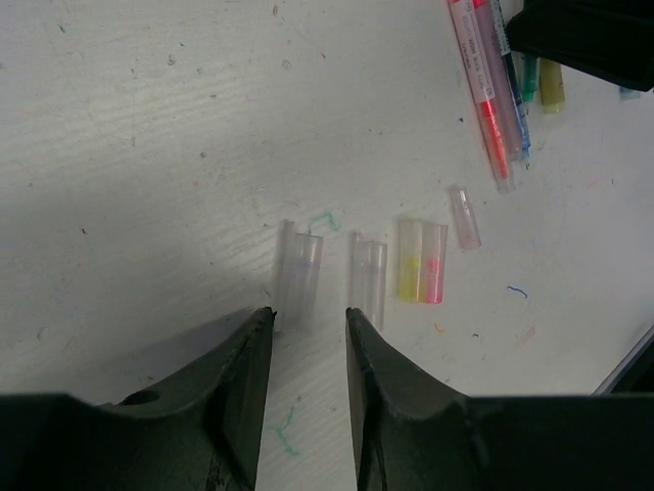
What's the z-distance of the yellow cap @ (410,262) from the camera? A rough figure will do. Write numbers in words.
nineteen centimetres

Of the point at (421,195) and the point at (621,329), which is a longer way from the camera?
the point at (621,329)

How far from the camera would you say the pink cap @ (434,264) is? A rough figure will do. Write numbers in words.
twenty centimetres

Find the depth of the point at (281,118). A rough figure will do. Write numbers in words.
fifteen centimetres

